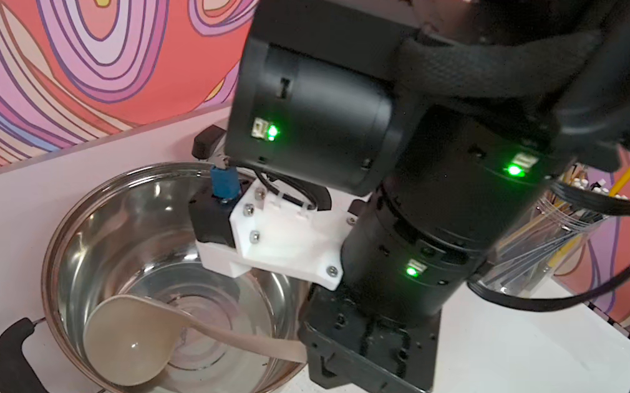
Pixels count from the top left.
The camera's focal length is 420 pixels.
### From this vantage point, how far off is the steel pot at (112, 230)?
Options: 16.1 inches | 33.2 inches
16.1 inches

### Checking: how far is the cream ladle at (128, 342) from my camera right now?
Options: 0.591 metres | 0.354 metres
0.354 metres

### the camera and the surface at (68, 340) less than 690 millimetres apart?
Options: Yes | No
Yes

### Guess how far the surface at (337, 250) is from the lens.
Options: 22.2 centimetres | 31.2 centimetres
22.2 centimetres

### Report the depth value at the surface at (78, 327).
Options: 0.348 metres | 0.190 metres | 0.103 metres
0.348 metres

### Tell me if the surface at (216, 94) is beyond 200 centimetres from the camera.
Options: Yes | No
No

